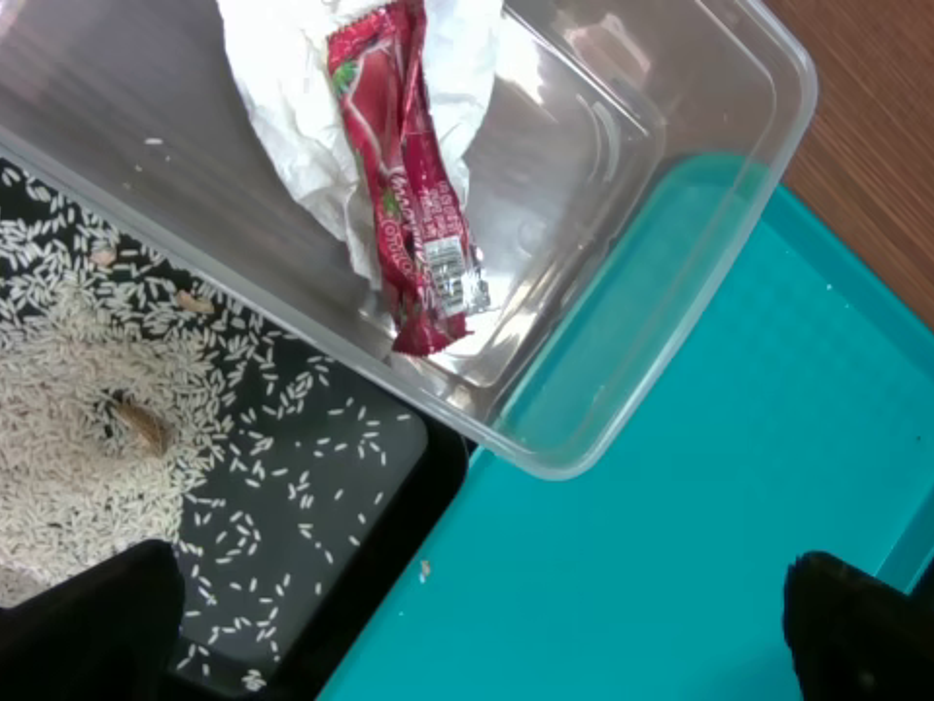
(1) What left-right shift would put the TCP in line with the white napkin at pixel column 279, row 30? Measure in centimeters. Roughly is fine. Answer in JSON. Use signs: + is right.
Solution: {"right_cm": -8}
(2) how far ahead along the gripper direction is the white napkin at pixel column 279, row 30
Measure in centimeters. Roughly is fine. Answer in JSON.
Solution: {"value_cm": 20}
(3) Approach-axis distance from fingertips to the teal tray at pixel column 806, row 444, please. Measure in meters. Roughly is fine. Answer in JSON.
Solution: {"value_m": 0.25}
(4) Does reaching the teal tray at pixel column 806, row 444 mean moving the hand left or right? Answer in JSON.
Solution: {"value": "right"}
